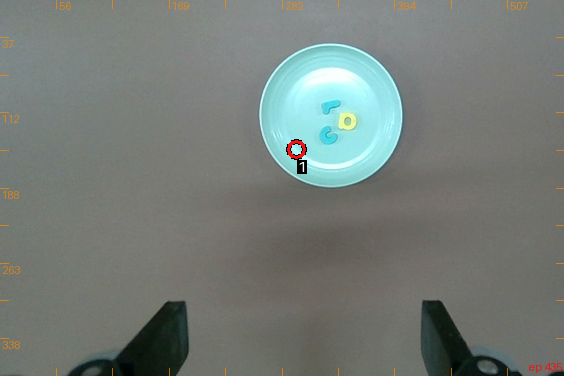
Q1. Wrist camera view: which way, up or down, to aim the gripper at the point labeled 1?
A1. Up.

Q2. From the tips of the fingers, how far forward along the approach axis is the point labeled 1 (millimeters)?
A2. 413 millimetres.

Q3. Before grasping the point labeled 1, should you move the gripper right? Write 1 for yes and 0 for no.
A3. 0

